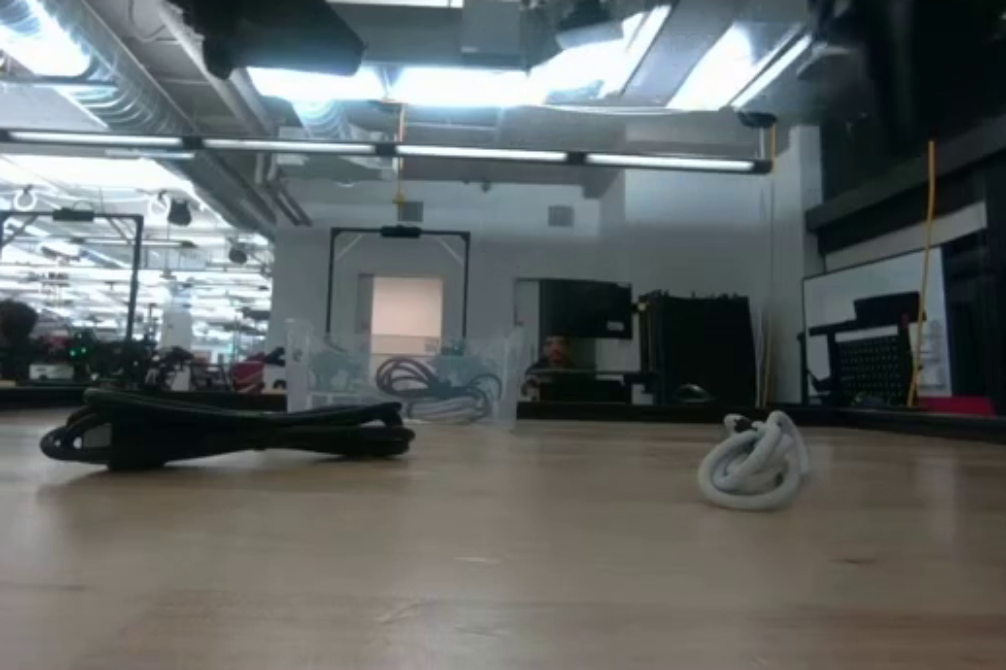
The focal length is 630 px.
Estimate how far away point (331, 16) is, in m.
0.38
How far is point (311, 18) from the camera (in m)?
0.38
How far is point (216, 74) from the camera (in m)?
0.46
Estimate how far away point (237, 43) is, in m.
0.41
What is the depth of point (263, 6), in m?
0.36
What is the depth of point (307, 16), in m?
0.38
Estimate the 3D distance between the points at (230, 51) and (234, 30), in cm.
6.5
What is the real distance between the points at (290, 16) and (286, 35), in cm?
1.3
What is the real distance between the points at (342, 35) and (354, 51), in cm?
1.1
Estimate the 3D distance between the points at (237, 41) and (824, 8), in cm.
34.3
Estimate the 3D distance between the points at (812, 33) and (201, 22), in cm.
36.0
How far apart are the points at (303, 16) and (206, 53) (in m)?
0.10
